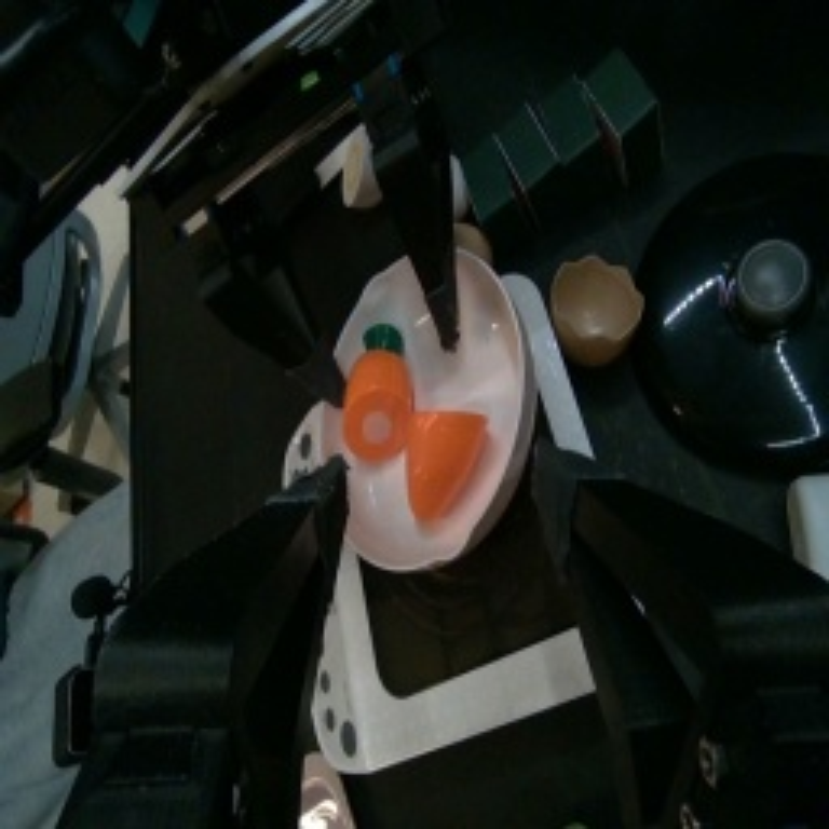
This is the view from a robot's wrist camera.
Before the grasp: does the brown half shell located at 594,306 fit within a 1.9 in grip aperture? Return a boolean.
true
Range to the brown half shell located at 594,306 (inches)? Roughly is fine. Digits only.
8
